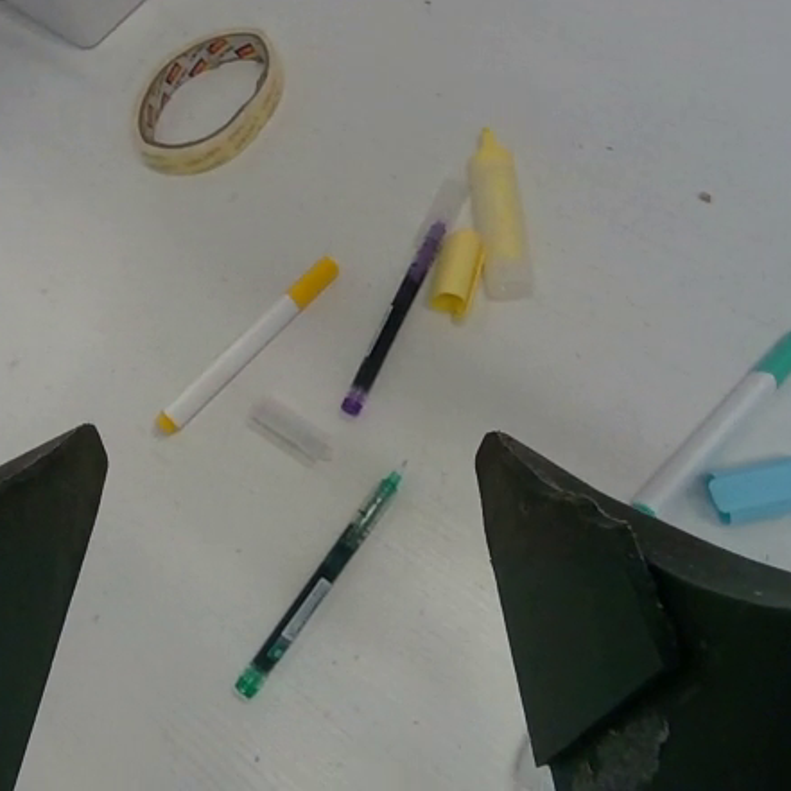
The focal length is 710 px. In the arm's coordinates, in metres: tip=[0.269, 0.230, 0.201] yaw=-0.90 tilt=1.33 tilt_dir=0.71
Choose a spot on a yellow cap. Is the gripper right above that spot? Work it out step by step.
Yellow cap: at (323, 271)
Going straight down, the gripper lands at: (360, 580)
Offset right in the image ~ -0.016 m
Offset up in the image ~ 0.153 m
Image right, in the arm's axes = (cos(yaw), sin(yaw)) = (cos(-0.90), sin(-0.90)) = (0.622, -0.783)
Image up, in the arm's axes = (-sin(yaw), cos(yaw)) = (0.783, 0.622)
Move = offset right * image right + offset up * image up = -0.016 * (0.622, -0.783) + 0.153 * (0.783, 0.622) = (0.110, 0.108) m
Goal = tip + move = (0.269, 0.230) + (0.110, 0.108) = (0.379, 0.338) m
Distance to move = sqrt(0.110**2 + 0.108**2) = 0.154 m
Lined up (within 0.02 m)? 0.154 >= 0.02, so no
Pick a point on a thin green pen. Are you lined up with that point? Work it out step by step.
Thin green pen: at (372, 512)
Going straight down, the gripper lands at: (360, 580)
Offset right in the image ~ 0.005 m
Offset up in the image ~ 0.029 m
Image right, in the arm's axes = (cos(yaw), sin(yaw)) = (cos(-0.90), sin(-0.90)) = (0.622, -0.783)
Image up, in the arm's axes = (-sin(yaw), cos(yaw)) = (0.783, 0.622)
Move = offset right * image right + offset up * image up = 0.005 * (0.622, -0.783) + 0.029 * (0.783, 0.622) = (0.026, 0.014) m
Goal = tip + move = (0.269, 0.230) + (0.026, 0.014) = (0.295, 0.244) m
Distance to move = sqrt(0.026**2 + 0.014**2) = 0.030 m
Lined up (within 0.02 m)? 0.030 >= 0.02, so no
